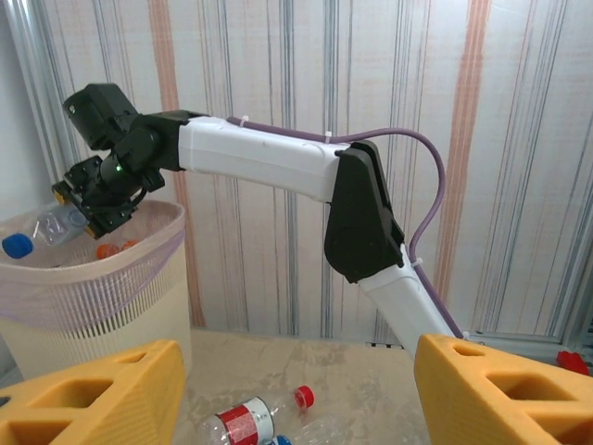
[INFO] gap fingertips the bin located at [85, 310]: 41.6 centimeters
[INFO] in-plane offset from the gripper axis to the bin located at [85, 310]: left 24.7 centimeters; down 20.8 centimeters
